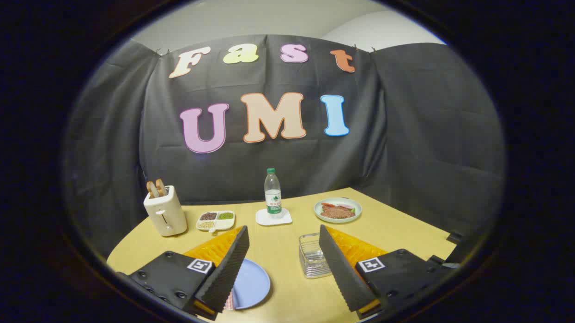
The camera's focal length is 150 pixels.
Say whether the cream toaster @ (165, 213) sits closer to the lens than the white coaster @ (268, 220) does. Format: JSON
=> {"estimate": true}
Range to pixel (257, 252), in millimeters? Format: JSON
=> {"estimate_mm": 354}
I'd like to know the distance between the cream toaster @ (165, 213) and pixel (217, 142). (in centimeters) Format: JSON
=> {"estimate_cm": 49.3}
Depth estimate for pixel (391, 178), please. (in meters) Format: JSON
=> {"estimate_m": 0.839}
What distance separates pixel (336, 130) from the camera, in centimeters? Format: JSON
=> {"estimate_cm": 85.6}
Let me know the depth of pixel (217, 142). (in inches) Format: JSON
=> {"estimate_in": 28.9}
